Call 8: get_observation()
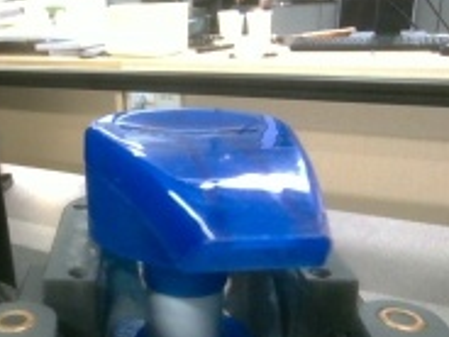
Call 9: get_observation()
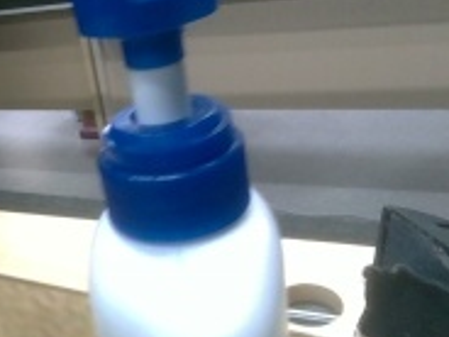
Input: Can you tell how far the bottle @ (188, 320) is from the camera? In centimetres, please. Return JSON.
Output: {"estimate_cm": 11}
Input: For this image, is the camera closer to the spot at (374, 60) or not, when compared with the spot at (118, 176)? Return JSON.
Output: {"estimate": false}
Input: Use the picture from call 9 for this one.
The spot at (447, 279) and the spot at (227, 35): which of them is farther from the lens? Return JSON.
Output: {"estimate": "spot at (227, 35)"}
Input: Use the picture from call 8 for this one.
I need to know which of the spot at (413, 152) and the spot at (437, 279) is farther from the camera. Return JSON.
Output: {"estimate": "spot at (437, 279)"}
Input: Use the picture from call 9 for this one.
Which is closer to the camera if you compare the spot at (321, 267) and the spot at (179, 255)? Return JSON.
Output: {"estimate": "spot at (179, 255)"}
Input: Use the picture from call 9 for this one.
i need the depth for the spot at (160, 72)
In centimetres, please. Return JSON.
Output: {"estimate_cm": 11}
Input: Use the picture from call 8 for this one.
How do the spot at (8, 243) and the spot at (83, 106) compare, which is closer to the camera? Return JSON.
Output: {"estimate": "spot at (8, 243)"}
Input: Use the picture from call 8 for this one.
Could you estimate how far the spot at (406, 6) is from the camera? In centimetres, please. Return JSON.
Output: {"estimate_cm": 183}
